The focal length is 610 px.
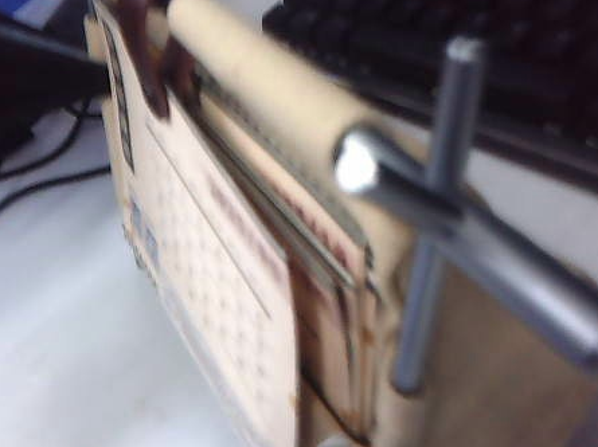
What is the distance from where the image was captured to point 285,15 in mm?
332

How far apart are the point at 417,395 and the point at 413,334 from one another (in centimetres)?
1.6

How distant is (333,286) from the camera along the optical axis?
0.387ft

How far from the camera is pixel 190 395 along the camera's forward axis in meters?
0.252

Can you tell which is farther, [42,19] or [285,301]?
[42,19]

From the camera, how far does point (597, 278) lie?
0.723 ft

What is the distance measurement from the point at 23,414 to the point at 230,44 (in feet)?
0.737

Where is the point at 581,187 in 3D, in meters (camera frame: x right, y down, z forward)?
(0.106, -0.014, 0.240)

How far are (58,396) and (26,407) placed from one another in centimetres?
1.7

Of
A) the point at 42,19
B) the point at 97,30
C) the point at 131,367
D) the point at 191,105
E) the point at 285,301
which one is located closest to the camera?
the point at 285,301

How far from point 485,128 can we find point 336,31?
0.097 m

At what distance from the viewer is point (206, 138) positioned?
15.2cm

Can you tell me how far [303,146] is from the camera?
10.9cm

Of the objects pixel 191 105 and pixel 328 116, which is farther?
pixel 191 105

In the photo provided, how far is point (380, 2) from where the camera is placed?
11.67 inches

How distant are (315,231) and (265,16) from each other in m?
0.249

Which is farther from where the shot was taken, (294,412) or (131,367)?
(131,367)

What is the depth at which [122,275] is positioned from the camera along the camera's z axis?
30.7 centimetres

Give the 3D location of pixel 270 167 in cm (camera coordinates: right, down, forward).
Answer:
(-0.6, -1.2, 13.2)

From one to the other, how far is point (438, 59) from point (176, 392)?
0.588 ft

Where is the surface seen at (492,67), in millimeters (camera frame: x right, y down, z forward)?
(75, -61, 245)

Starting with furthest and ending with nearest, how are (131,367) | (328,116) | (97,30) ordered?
(131,367) > (97,30) > (328,116)

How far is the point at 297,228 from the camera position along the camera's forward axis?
12.8 centimetres
